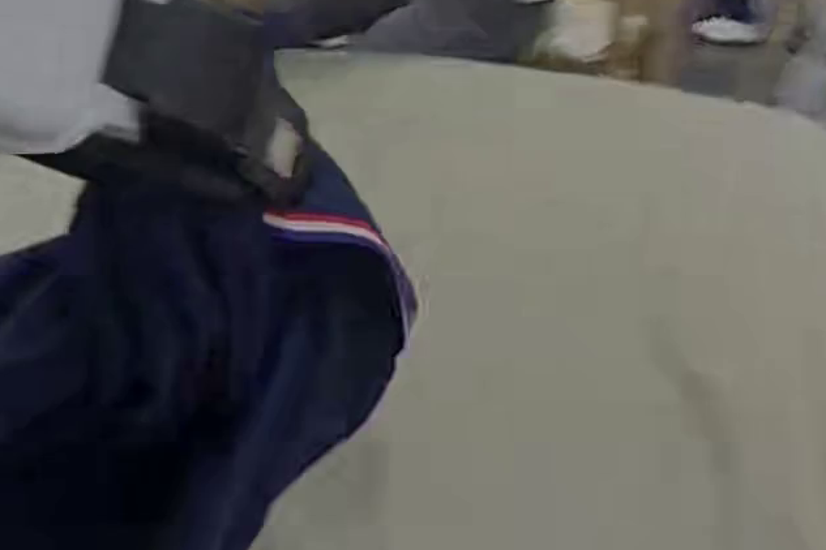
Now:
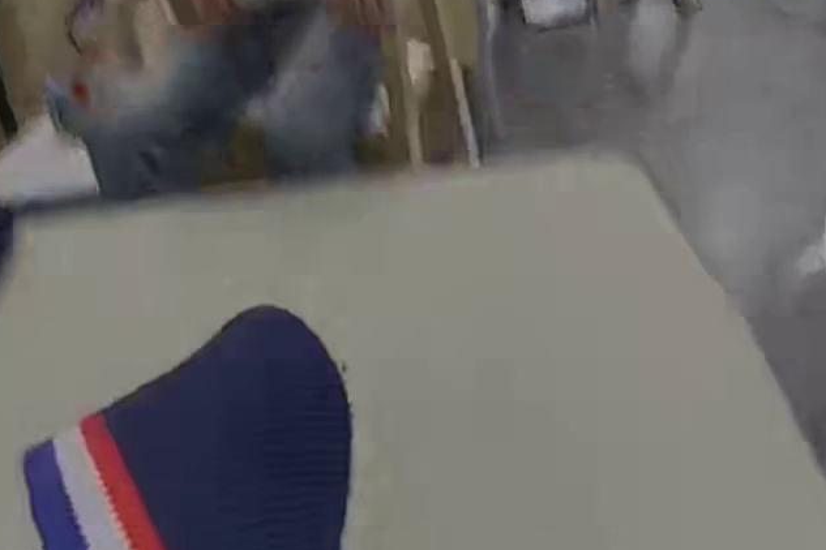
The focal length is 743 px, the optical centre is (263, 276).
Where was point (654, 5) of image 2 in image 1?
[814, 58]
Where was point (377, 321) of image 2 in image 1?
[628, 174]
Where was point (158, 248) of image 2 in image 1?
[414, 85]
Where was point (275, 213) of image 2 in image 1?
[522, 86]
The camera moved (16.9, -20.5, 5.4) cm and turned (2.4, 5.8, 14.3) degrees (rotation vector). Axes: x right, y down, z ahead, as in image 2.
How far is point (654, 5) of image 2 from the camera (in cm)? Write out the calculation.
Match in image 1: (814, 58)
Lens distortion: too large to triangulate
Depth ~ 284.8 cm
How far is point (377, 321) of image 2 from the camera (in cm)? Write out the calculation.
Match in image 1: (628, 174)
Lens distortion: too large to triangulate
Depth ~ 71.6 cm
